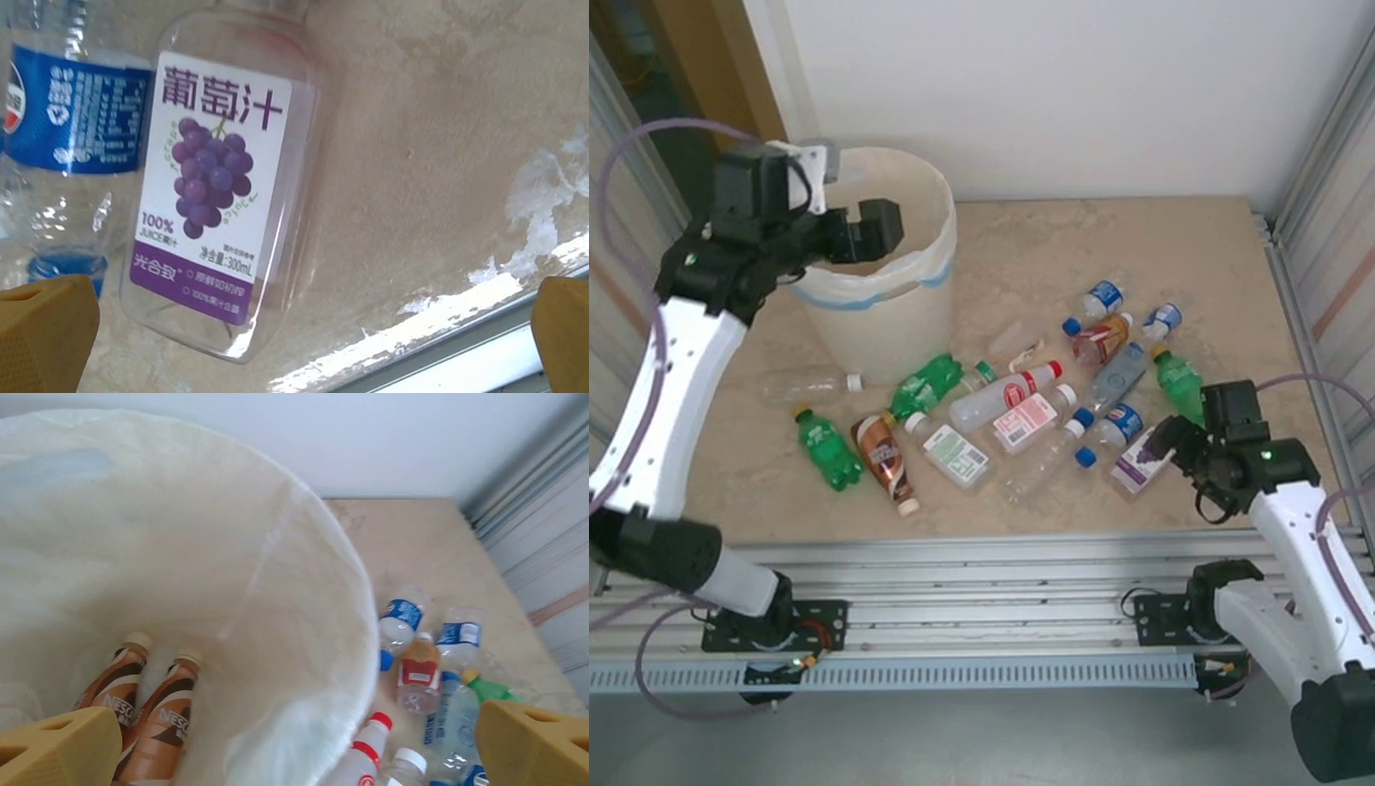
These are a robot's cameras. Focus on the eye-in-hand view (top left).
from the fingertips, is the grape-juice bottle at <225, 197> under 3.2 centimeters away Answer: nope
